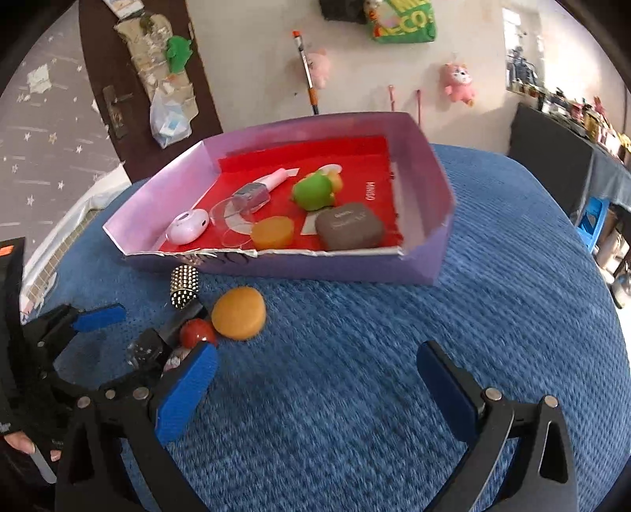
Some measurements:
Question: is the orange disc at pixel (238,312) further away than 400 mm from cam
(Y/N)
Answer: N

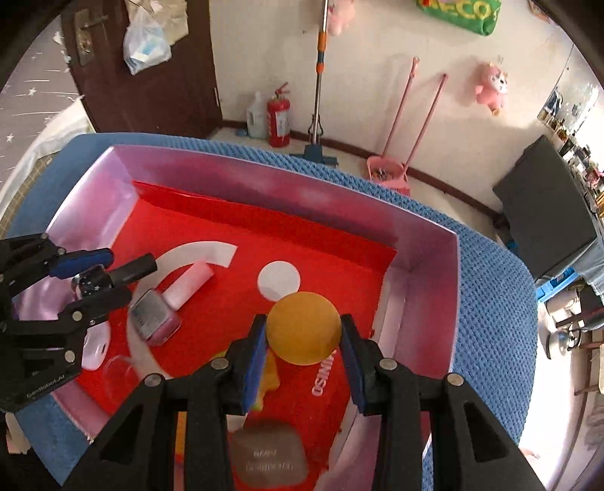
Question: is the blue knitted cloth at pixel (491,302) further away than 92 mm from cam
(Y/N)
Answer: Y

